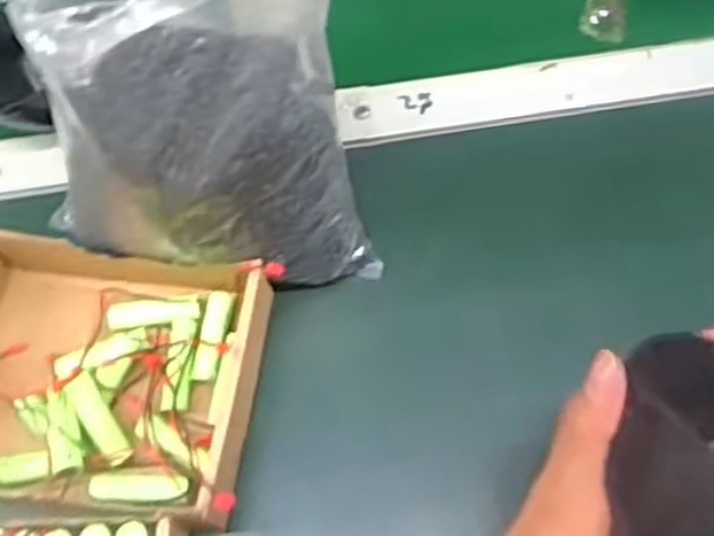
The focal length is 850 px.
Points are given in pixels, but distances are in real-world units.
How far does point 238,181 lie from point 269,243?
51 mm

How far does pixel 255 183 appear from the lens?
40.2cm

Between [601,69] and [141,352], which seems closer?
[141,352]

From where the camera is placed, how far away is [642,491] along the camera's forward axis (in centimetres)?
34.1

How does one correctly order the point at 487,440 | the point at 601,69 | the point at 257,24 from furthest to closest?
the point at 601,69, the point at 487,440, the point at 257,24

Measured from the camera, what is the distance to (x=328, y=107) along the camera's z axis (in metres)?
0.413

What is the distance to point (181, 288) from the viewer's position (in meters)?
0.488

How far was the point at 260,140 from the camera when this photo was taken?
390 mm

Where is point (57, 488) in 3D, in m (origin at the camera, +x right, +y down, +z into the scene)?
(-0.150, 0.109, 0.443)

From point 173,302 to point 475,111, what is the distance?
0.732ft

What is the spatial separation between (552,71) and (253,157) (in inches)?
9.87

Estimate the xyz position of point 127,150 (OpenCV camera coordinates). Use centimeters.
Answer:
(-10.3, -5.3, 38.1)

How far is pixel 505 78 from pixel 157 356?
0.281 m

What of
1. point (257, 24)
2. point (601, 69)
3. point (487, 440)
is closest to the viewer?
point (257, 24)

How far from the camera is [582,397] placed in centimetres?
33.0

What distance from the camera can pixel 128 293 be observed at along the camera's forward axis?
1.598ft

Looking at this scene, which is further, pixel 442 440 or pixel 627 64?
pixel 627 64

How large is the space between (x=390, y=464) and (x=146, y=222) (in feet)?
0.614

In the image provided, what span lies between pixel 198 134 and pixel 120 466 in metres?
0.181

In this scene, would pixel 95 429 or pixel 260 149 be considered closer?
pixel 260 149

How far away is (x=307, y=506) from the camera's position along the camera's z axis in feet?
1.502

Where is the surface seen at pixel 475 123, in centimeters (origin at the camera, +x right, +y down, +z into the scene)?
(7.6, -9.4, 54.0)

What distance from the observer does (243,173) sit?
395 mm
